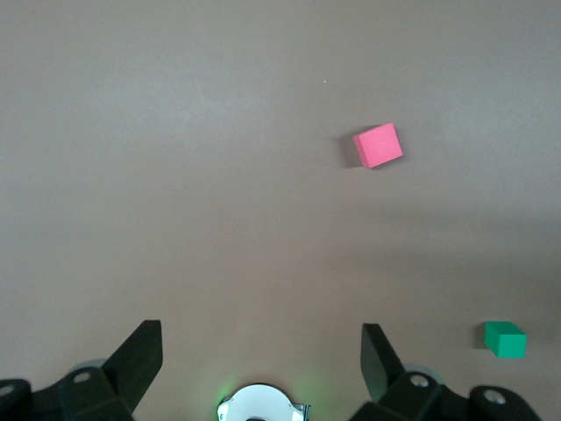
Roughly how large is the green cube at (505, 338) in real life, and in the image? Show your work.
Physical size ≈ 7.1 cm
Endpoints: (505, 321), (505, 358)
Size in the image = 358 - 321 = 37 px
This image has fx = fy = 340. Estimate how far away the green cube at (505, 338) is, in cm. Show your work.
Depth = focal length × physical size / size in the image = 340 × 7.1 / 37 = 65.2 cm
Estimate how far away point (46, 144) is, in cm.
66.2
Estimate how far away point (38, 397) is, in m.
0.102
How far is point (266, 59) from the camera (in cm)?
61.3
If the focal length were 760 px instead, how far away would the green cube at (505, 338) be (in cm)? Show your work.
Depth = focal length × physical size / size in the image = 760 × 7.1 / 37 = 145.8 cm
